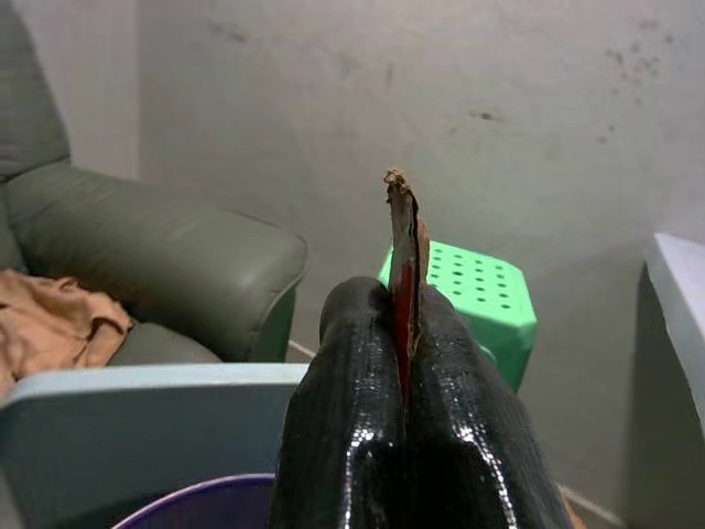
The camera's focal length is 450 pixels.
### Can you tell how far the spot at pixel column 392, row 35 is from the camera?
about 917 mm

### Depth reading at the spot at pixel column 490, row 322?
about 663 mm

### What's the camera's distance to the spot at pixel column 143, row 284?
about 769 mm

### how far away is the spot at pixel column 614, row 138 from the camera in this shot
about 822 mm

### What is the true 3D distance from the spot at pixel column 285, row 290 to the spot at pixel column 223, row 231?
about 183 mm

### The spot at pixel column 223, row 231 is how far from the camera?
about 837 mm

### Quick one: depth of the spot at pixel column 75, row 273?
about 814 mm

